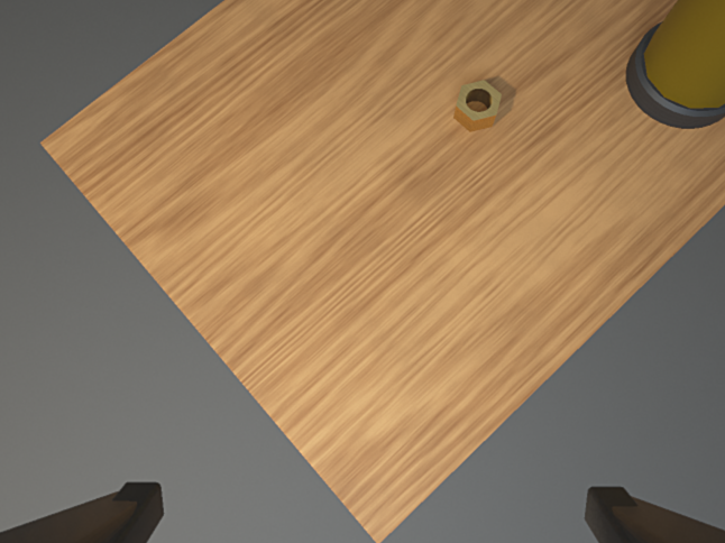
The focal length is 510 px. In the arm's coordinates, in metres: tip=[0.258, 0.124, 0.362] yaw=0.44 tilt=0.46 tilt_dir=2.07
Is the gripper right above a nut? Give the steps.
Nut: at (479, 95)
Where the gripper would land: (385, 435)
Offset right in the picture ≈ 0.075 m
Offset up in the picture ≈ 0.264 m
Picture right, in the arm's axes = (cos(yaw), sin(yaw)) = (cos(0.44), sin(0.44)) = (0.905, 0.426)
Picture up, in the arm's axes = (-sin(yaw), cos(yaw)) = (-0.426, 0.905)
Move = offset right × picture right + offset up × picture up = 0.075 × (0.905, 0.426) + 0.264 × (-0.426, 0.905) = (-0.045, 0.271) m
New position = tip + move = (0.258, 0.124) + (-0.045, 0.271) = (0.213, 0.395) m
Length of the move = √((-0.045)² + 0.271²) = 0.275 m
Lined up (within 0.02 m)? 0.275 ≥ 0.02, so no
